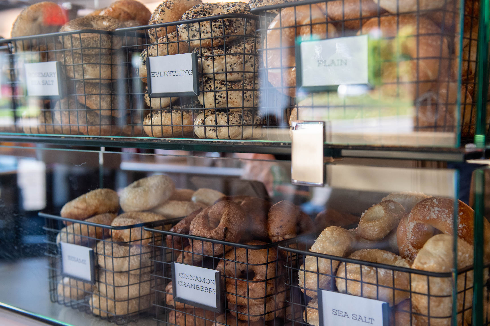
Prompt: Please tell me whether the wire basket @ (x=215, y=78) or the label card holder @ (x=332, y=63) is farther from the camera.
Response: It's the wire basket.

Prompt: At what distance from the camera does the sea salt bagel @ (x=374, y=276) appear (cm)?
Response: Depth: 82 centimeters.

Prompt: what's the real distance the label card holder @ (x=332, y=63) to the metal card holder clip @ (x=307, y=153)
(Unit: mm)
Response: approx 118 millimeters

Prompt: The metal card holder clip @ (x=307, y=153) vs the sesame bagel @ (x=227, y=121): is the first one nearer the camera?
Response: Yes.

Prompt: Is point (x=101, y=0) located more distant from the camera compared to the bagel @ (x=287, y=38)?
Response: Yes.

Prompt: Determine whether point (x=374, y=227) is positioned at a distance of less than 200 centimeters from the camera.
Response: Yes.

